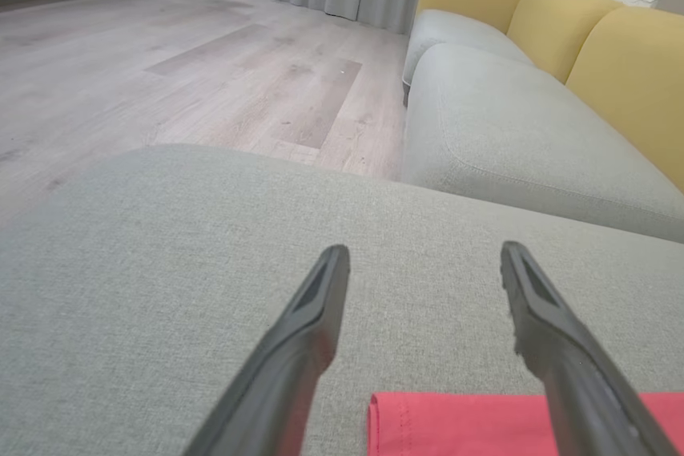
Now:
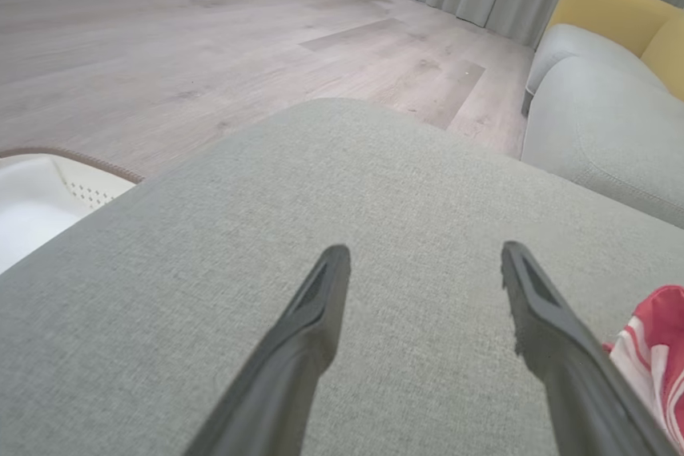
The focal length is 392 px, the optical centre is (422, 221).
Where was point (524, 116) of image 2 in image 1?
[405, 108]
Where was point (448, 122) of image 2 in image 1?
[328, 128]
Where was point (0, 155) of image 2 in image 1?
out of view
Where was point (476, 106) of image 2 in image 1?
[356, 106]
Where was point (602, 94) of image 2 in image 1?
[466, 80]
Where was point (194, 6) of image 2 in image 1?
[8, 46]
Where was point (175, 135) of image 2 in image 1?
out of view
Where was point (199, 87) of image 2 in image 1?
[20, 144]
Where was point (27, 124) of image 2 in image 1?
out of view
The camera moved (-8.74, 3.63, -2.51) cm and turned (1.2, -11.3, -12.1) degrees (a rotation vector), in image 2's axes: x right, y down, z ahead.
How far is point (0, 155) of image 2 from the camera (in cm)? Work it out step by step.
In image 1: out of view, so can't triangulate
Depth ~ 51.8 cm
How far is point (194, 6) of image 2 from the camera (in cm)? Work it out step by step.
In image 1: (8, 46)
Lens distortion: too large to triangulate
Depth ~ 165.8 cm
